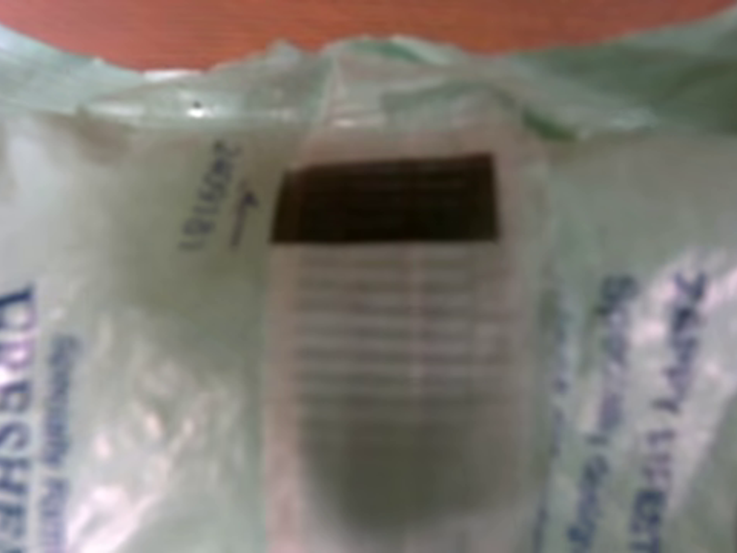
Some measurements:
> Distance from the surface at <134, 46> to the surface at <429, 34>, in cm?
around 9.7 cm
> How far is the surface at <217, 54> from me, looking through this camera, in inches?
around 6.4 in
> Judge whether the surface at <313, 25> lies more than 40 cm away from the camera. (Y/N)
N
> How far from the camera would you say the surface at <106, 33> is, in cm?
around 15.8 cm
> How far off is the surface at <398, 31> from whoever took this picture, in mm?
around 169 mm
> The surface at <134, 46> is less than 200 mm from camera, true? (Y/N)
Y
